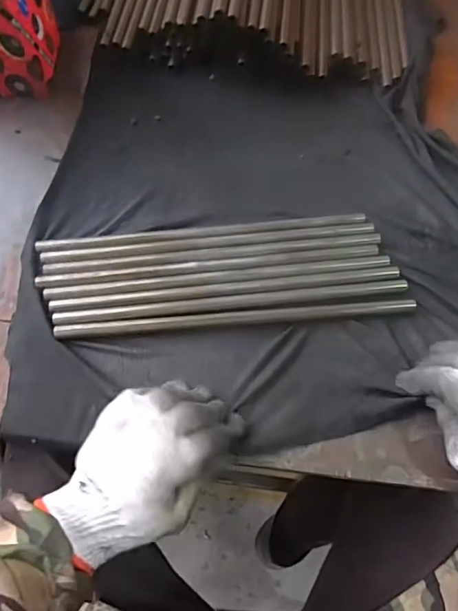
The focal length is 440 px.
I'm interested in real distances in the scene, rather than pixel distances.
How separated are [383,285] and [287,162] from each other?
0.636 ft

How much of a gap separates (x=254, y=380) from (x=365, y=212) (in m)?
0.23

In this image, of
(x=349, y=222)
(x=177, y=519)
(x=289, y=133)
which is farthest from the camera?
(x=289, y=133)

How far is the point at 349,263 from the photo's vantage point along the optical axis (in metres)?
0.46

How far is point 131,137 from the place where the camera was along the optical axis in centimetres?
54.1

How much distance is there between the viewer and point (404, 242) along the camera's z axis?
0.47 meters

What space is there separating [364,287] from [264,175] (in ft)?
0.60

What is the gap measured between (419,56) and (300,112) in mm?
169

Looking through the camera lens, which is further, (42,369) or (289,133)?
(289,133)

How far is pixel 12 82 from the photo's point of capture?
1.795ft

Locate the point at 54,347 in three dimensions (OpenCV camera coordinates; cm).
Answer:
(-16.4, 4.0, 41.5)

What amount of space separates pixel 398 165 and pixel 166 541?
2.823 feet

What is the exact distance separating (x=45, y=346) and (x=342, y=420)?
28.2cm

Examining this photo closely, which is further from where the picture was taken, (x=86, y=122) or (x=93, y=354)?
(x=86, y=122)

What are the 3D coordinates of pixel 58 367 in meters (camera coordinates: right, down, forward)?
(-0.158, 0.058, 0.408)

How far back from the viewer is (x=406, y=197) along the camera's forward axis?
493 mm

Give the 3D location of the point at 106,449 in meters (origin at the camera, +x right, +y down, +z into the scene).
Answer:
(-0.092, 0.109, 0.332)

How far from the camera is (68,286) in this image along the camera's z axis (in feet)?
1.43

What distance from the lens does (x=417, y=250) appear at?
0.47 m

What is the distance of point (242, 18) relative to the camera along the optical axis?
1.662ft

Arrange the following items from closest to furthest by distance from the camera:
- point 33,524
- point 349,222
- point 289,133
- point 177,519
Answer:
point 33,524
point 177,519
point 349,222
point 289,133

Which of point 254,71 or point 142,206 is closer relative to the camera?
point 142,206

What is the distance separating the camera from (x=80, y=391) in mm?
403
